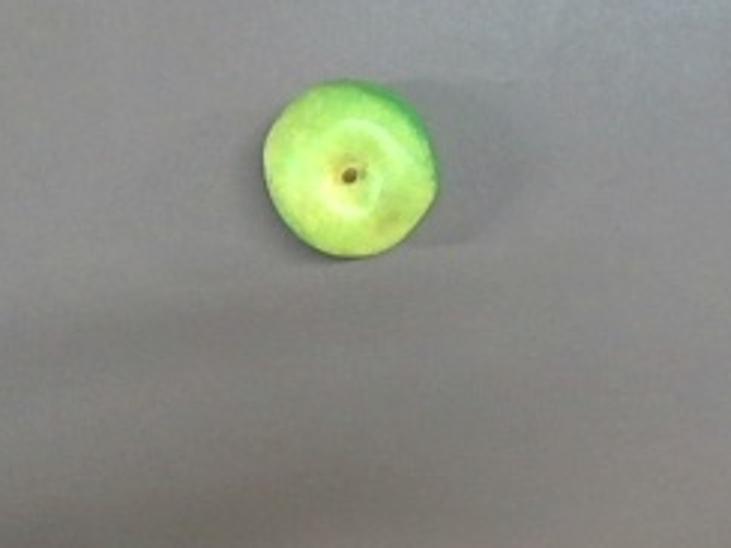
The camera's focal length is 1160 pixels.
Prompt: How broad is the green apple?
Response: 0.078 m

